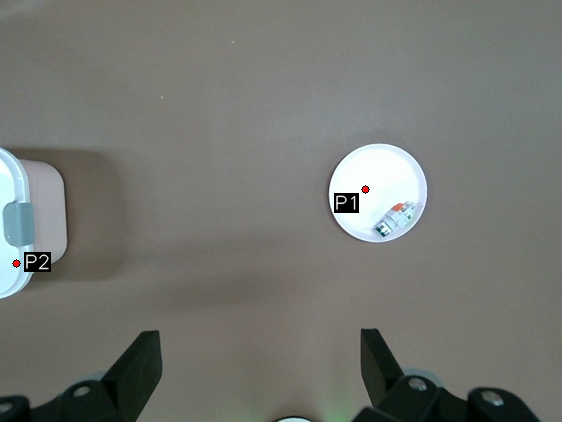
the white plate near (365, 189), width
19 cm
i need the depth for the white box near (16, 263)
51 cm
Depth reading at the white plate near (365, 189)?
65 cm
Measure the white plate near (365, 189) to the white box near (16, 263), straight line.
59 cm
